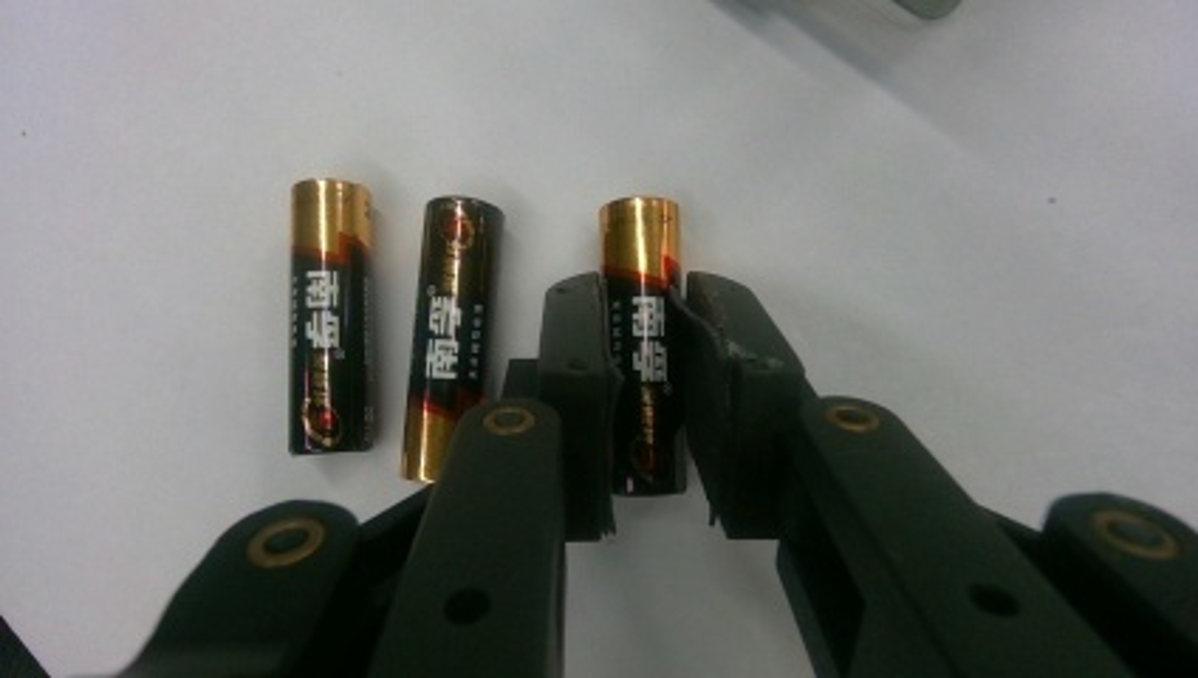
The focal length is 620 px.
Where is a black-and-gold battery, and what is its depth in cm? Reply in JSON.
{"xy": [637, 218], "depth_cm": 9.5}
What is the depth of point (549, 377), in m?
0.07
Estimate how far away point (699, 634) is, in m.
0.11
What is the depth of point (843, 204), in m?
0.11
